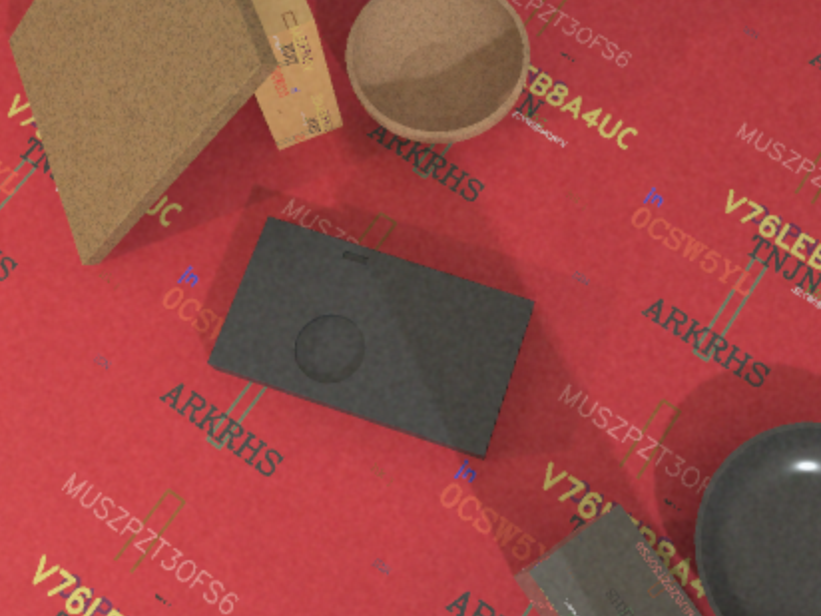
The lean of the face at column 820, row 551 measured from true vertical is 90°.
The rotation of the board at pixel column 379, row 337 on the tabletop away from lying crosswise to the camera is 19°.
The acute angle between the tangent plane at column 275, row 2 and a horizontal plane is 0°.
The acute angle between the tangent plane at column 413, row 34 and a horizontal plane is 32°.
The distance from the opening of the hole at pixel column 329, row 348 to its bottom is 0.2 inches.
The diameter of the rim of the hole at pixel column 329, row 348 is 1.5 inches.
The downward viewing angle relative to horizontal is 75°.
